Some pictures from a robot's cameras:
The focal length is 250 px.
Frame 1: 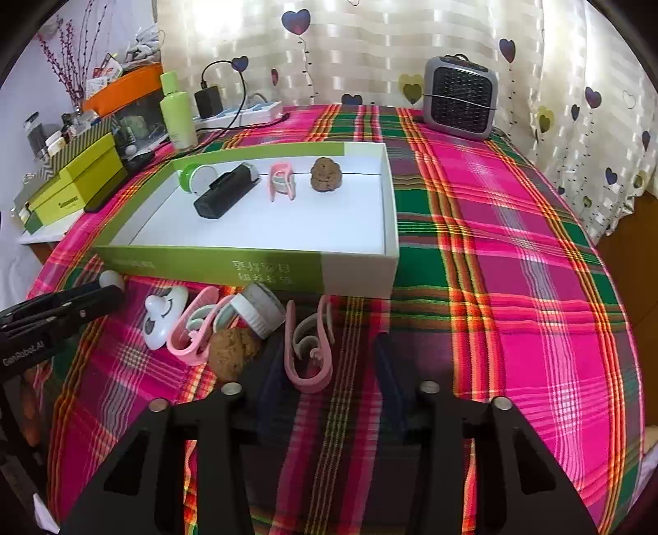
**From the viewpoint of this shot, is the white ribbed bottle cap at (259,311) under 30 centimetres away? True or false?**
true

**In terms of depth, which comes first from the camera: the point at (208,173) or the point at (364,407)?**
point at (364,407)

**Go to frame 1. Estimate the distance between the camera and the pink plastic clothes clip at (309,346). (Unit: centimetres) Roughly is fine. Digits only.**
12

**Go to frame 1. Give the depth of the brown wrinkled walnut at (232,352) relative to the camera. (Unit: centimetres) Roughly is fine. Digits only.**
10

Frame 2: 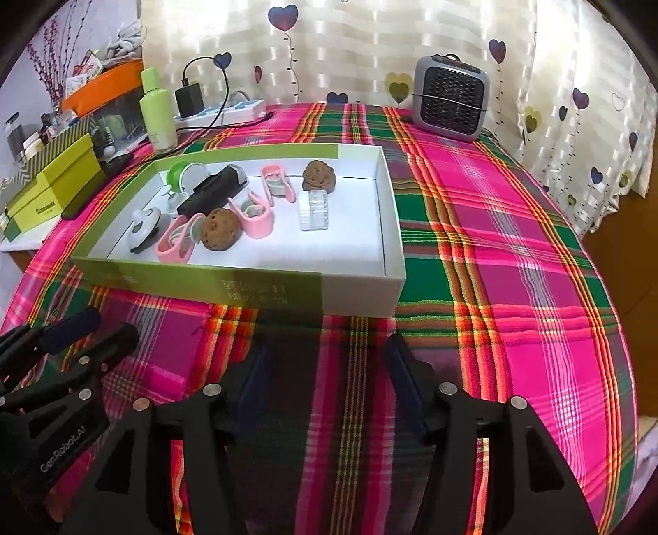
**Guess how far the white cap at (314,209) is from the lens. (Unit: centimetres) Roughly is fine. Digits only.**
16

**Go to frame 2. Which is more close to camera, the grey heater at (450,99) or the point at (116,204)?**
point at (116,204)

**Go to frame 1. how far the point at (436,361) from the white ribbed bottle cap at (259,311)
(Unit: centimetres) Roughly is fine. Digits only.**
9

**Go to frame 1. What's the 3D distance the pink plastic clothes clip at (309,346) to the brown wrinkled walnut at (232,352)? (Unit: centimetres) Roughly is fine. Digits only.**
4

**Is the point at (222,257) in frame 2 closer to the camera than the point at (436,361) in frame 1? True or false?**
false

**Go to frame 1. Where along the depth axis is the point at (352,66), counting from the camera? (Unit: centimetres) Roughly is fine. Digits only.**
39

